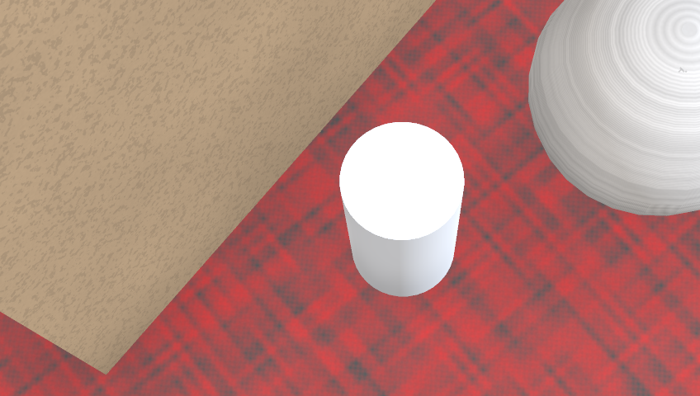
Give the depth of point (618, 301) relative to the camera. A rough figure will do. 34 centimetres
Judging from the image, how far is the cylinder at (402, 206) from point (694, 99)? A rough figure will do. 8 centimetres
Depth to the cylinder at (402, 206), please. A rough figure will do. 28 centimetres
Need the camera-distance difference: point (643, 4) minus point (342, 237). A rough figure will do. -6 centimetres
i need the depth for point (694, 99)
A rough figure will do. 28 centimetres
